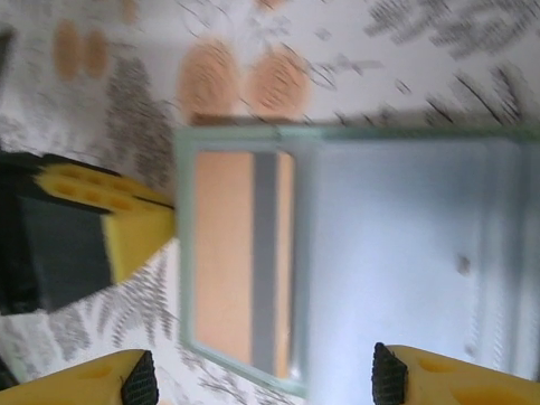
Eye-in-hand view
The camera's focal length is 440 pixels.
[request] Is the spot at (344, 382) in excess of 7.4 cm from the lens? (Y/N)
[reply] Y.
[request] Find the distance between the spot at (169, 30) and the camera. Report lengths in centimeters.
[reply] 20.8
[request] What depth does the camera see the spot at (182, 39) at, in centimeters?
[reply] 20.2
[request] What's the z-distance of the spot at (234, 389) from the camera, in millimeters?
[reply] 204
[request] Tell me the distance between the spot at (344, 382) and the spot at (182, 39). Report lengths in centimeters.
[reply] 16.1
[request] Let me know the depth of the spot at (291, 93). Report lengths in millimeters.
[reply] 163
